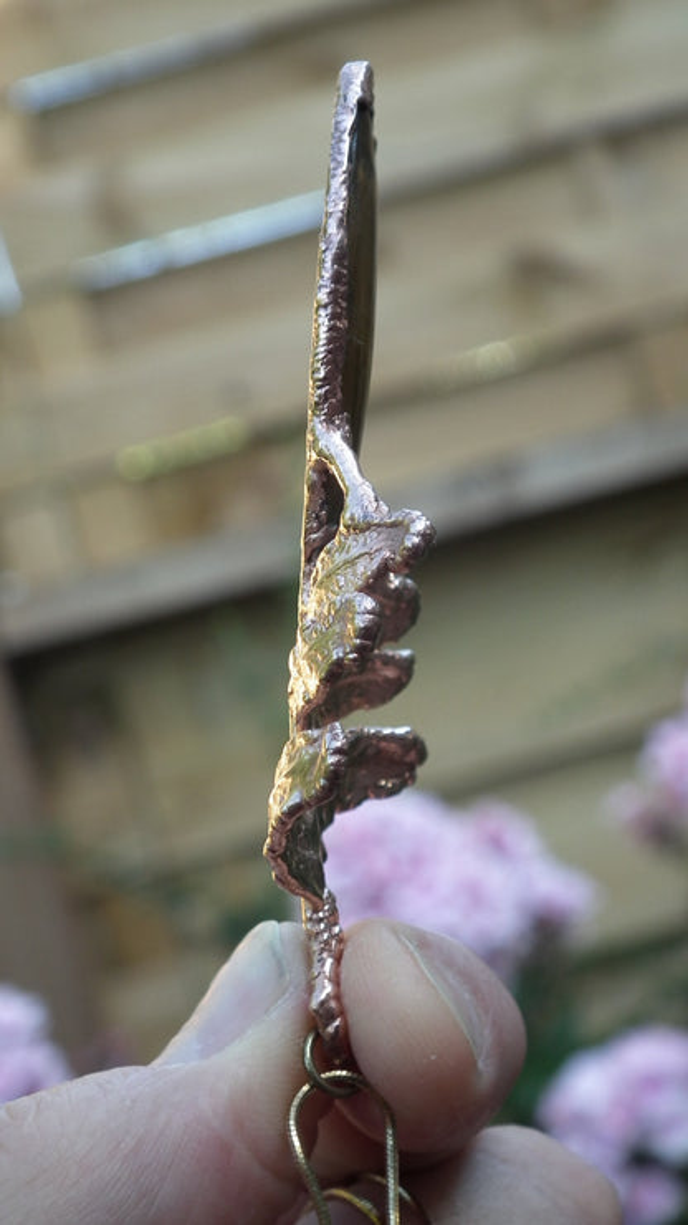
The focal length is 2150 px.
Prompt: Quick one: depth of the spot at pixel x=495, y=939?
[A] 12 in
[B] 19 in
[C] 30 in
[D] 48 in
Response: [B]

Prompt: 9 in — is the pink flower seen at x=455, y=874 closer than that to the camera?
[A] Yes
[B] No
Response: [B]

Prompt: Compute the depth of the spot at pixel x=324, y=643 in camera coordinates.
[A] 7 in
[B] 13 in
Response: [B]

